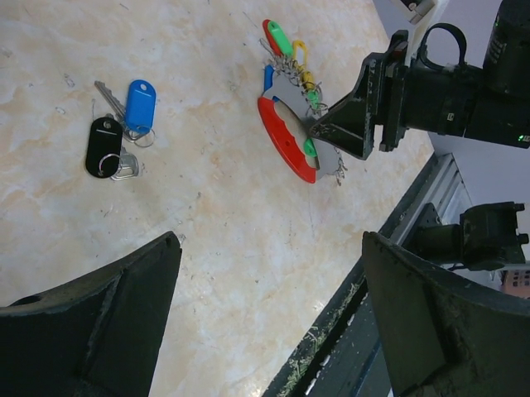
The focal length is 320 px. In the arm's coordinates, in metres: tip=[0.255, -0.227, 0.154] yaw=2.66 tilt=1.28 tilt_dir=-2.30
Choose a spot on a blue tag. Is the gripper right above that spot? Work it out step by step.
Blue tag: pixel (142, 94)
Where the gripper would land: (160, 267)
Error right in the picture ≈ -0.036 m
Error up in the picture ≈ 0.139 m
Picture right, in the arm's axes = (cos(yaw), sin(yaw)) = (cos(2.66), sin(2.66)) = (-0.886, 0.463)
Picture up, in the arm's axes = (-sin(yaw), cos(yaw)) = (-0.463, -0.886)
Move = error right × picture right + error up × picture up = -0.036 × (-0.886, 0.463) + 0.139 × (-0.463, -0.886) = (-0.032, -0.140) m
Goal = tip + move = (0.255, -0.227) + (-0.032, -0.140) = (0.223, -0.367) m
Distance to move = √((-0.032)² + (-0.140)²) = 0.144 m
Lined up (within 0.02 m)? 0.144 ≥ 0.02, so no
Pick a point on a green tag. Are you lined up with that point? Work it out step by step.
Green tag: pixel (275, 31)
Where the gripper would land: (160, 267)
Error right in the picture ≈ 0.106 m
Error up in the picture ≈ 0.296 m
Picture right, in the arm's axes = (cos(yaw), sin(yaw)) = (cos(2.66), sin(2.66)) = (-0.886, 0.463)
Picture up, in the arm's axes = (-sin(yaw), cos(yaw)) = (-0.463, -0.886)
Move = error right × picture right + error up × picture up = 0.106 × (-0.886, 0.463) + 0.296 × (-0.463, -0.886) = (-0.231, -0.213) m
Goal = tip + move = (0.255, -0.227) + (-0.231, -0.213) = (0.024, -0.440) m
Distance to move = √((-0.231)² + (-0.213)²) = 0.314 m
Lined up (within 0.02 m)? 0.314 ≥ 0.02, so no
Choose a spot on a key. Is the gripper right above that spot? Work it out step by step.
Key: pixel (111, 99)
Where the gripper would land: (160, 267)
Error right in the picture ≈ -0.058 m
Error up in the picture ≈ 0.126 m
Picture right, in the arm's axes = (cos(yaw), sin(yaw)) = (cos(2.66), sin(2.66)) = (-0.886, 0.463)
Picture up, in the arm's axes = (-sin(yaw), cos(yaw)) = (-0.463, -0.886)
Move = error right × picture right + error up × picture up = -0.058 × (-0.886, 0.463) + 0.126 × (-0.463, -0.886) = (-0.007, -0.138) m
Goal = tip + move = (0.255, -0.227) + (-0.007, -0.138) = (0.248, -0.365) m
Distance to move = √((-0.007)² + (-0.138)²) = 0.138 m
Lined up (within 0.02 m)? 0.138 ≥ 0.02, so no
